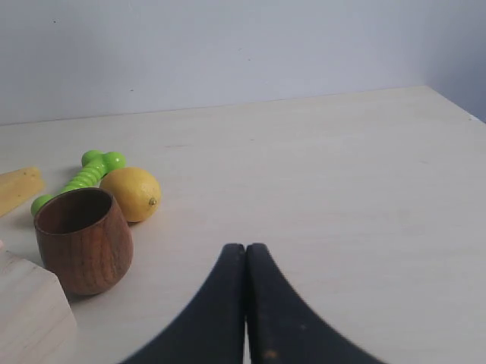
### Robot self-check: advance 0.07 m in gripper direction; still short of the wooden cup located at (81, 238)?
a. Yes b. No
a

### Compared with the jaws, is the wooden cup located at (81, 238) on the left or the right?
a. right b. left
b

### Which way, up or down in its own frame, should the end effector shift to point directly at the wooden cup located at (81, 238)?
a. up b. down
b

